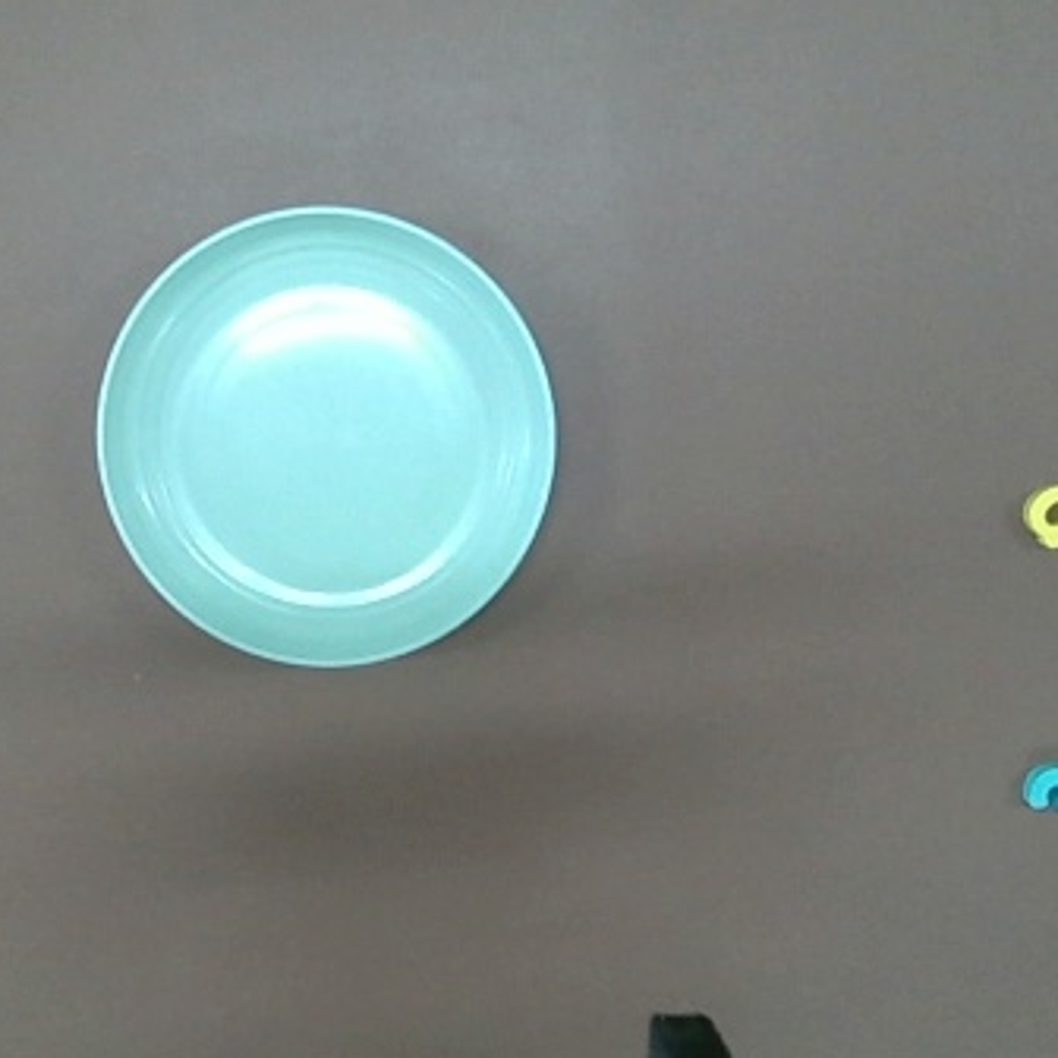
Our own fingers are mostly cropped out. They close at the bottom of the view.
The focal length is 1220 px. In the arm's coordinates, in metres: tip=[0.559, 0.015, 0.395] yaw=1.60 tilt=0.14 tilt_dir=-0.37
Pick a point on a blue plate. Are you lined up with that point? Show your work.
Blue plate: at (329, 410)
Going straight down, the gripper lands at: (391, 533)
Offset right in the image: about -0.027 m
Offset up in the image: about 0.055 m
Image right, in the arm's axes = (cos(yaw), sin(yaw)) = (cos(1.60), sin(1.60)) = (-0.029, 1.000)
Image up, in the arm's axes = (-sin(yaw), cos(yaw)) = (-1.000, -0.029)
Move = offset right * image right + offset up * image up = -0.027 * (-0.029, 1.000) + 0.055 * (-1.000, -0.029) = (-0.054, -0.029) m
Goal = tip + move = (0.559, 0.015) + (-0.054, -0.029) = (0.505, -0.014) m
Length of the move = sqrt((-0.054)^2 + (-0.029)^2) = 0.061 m
Lined up (within 0.02 m)? 0.061 >= 0.02, so no
